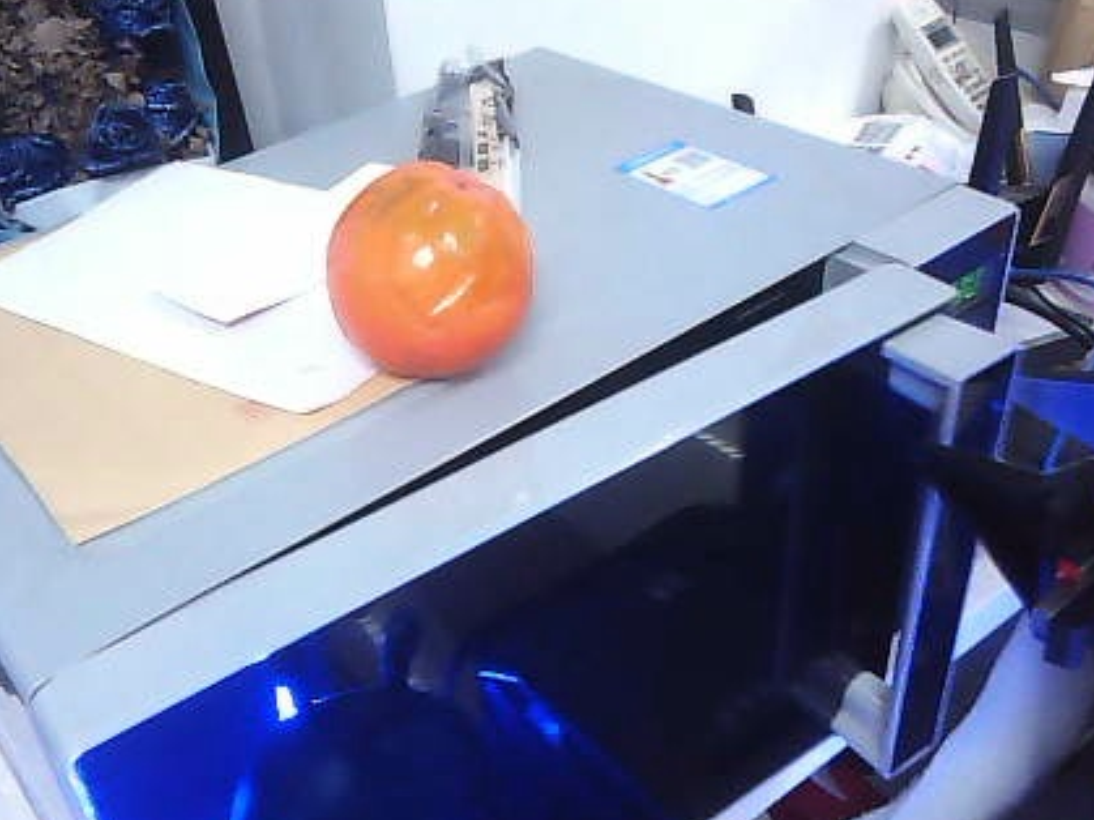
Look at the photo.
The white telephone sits 109.9 centimeters from the camera.
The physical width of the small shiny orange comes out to 7.5 centimeters.
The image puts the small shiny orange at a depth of 40.6 centimeters.
